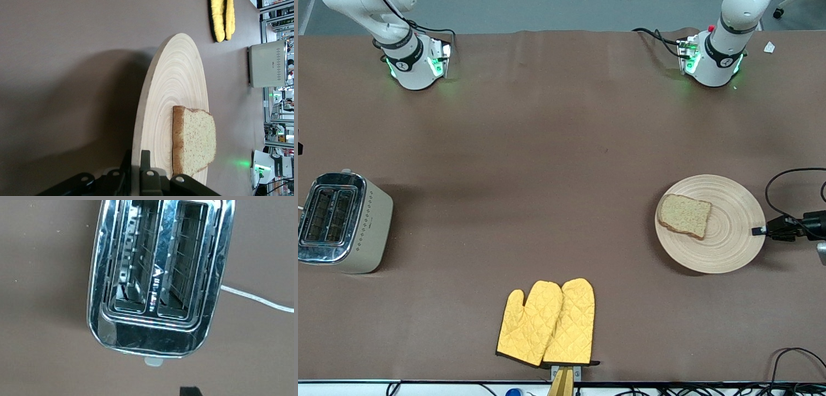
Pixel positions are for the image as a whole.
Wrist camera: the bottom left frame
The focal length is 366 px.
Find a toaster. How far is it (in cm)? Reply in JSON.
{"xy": [161, 266], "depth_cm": 42.8}
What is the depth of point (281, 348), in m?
0.627
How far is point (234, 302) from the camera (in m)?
0.616
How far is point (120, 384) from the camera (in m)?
0.638
